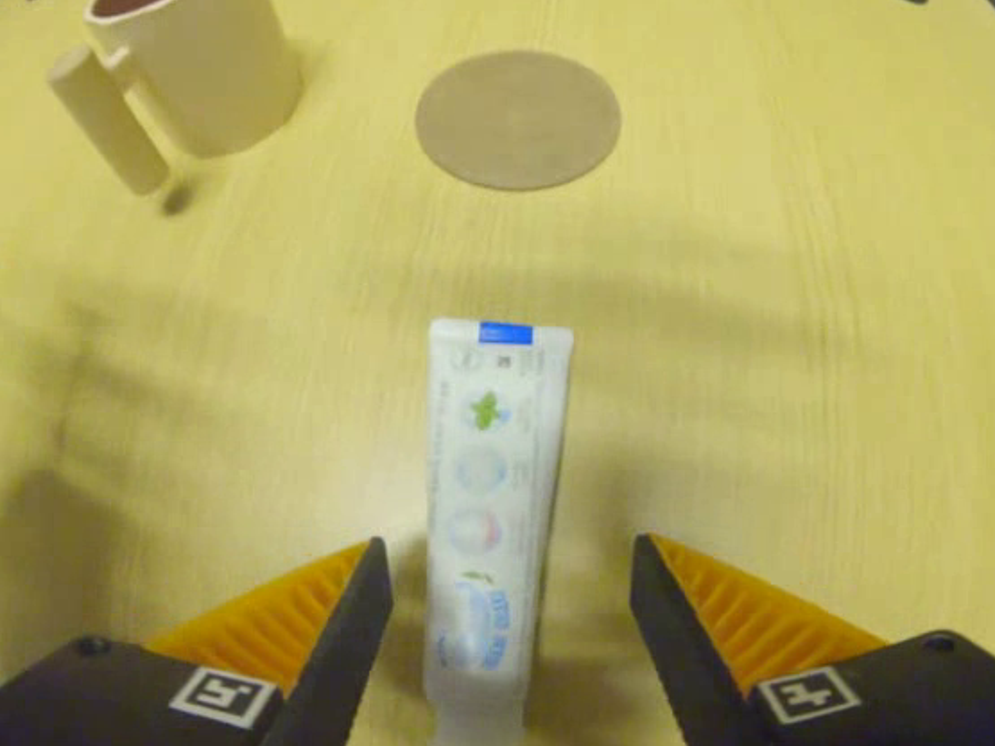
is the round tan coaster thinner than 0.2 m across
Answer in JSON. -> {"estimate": true}
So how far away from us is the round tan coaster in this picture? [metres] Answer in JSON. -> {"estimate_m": 0.256}
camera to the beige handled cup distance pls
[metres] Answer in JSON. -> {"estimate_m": 0.172}
